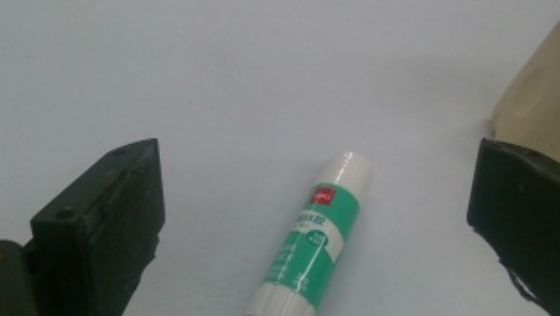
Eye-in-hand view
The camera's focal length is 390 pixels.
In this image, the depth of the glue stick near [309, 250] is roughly six inches.
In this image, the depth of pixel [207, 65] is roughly ten inches.
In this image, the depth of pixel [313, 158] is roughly nine inches.
